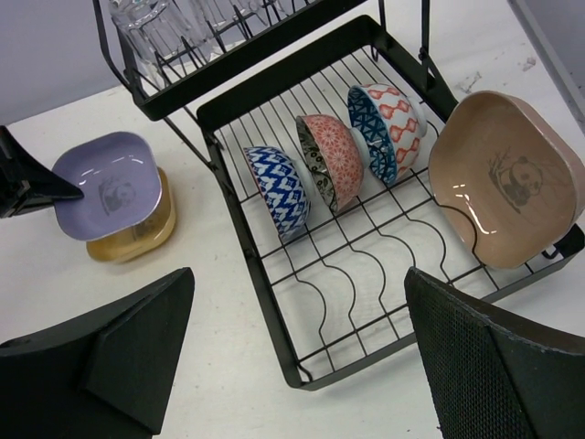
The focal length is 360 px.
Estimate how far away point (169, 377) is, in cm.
12.5
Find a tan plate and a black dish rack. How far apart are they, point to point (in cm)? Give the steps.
Tan plate: pixel (503, 183), depth ≈ 33.7 cm
Black dish rack: pixel (247, 247), depth ≈ 40.4 cm
Difference in the image plane ≈ 25.9 cm
Depth difference = 40.4 − 33.7 = 6.7 cm
Total distance = √(difference in the image plane² + depth difference²) = √(25.9² + 6.7²) = 26.8 cm
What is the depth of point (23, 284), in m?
0.567
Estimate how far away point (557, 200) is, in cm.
27.3
